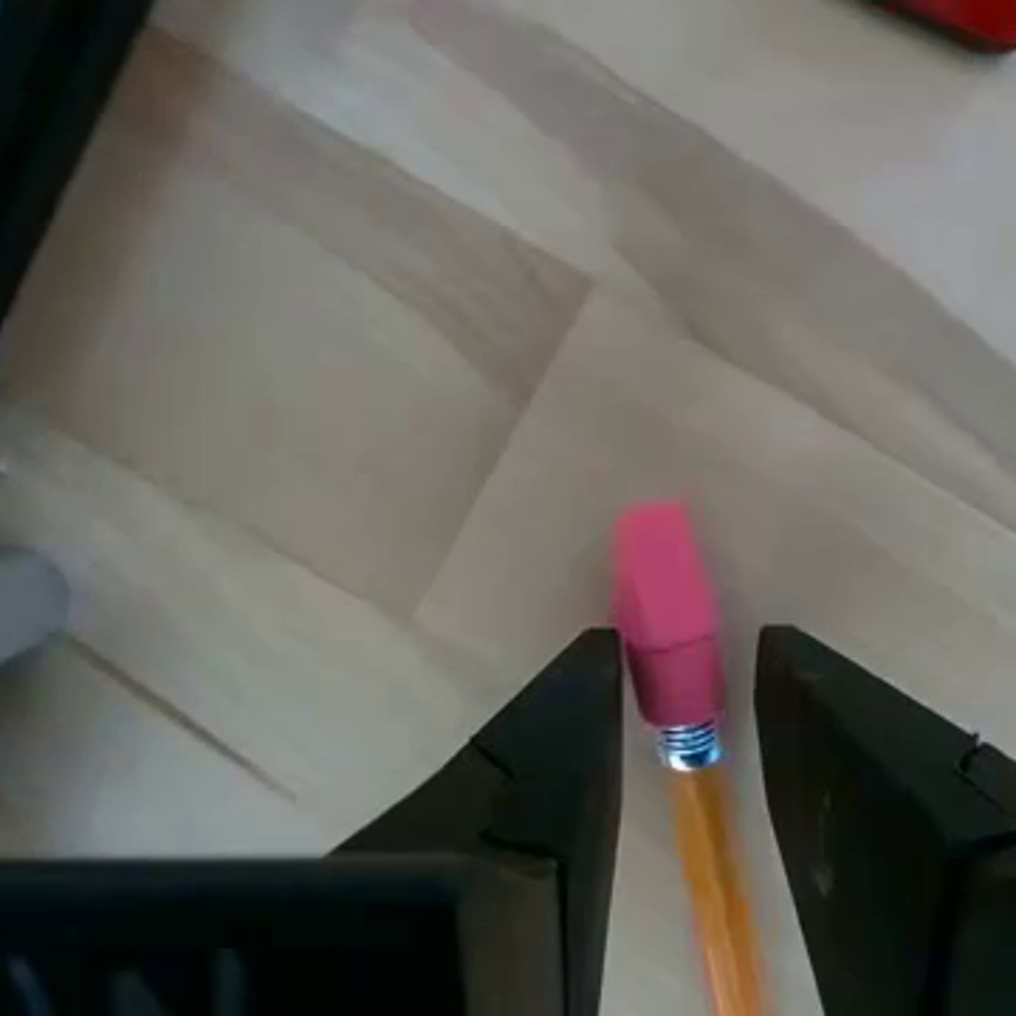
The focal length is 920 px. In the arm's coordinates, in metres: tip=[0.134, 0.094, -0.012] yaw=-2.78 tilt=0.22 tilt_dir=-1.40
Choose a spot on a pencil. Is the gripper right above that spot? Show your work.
Pencil: pixel (681, 740)
Spot straight below the gripper: (683, 674)
Offset right in the picture ≈ -0.001 m
Offset up in the picture ≈ -0.007 m
Picture right, in the arm's axes = (cos(yaw), sin(yaw)) = (cos(-2.78), sin(-2.78)) = (-0.935, -0.354)
Picture up, in the arm's axes = (-sin(yaw), cos(yaw)) = (0.354, -0.935)
Move = offset right · picture right + offset up · picture up = -0.001 · (-0.935, -0.354) + (-0.007) · (0.354, -0.935) = (-0.002, 0.007) m
New position = tip + move = (0.134, 0.094) + (-0.002, 0.007) = (0.132, 0.101) m
Distance to move = √((-0.002)² + 0.007²) = 0.007 m
Lined up (within 0.02 m)? 0.007 < 0.02, so yes
